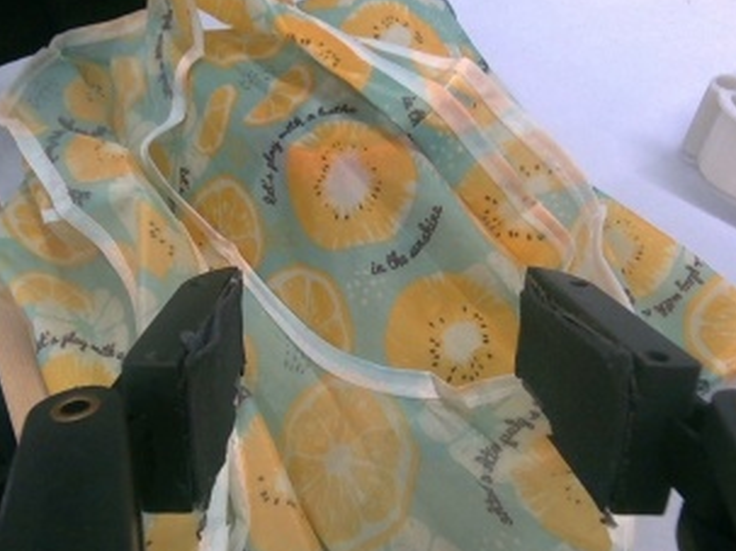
(1) Which one is more in the foreground, the cloth located at (358, 180) or the surface at (603, 44)?
1. the cloth located at (358, 180) 2. the surface at (603, 44)
Solution: 1
(2) Which one is more in the foreground, the surface at (217, 15) or the surface at (443, 117)?
1. the surface at (217, 15) 2. the surface at (443, 117)
Solution: 2
(3) Which one is more in the foreground, the surface at (324, 421) or the surface at (615, 445)?
1. the surface at (324, 421) 2. the surface at (615, 445)
Solution: 2
(4) Which one is more in the foreground, the surface at (290, 297) or the surface at (664, 362)?
1. the surface at (290, 297) 2. the surface at (664, 362)
Solution: 2
(5) How far is the cloth located at (358, 180) to the surface at (603, 44)?
1. 38.8 cm 2. 25.4 cm
Solution: 2
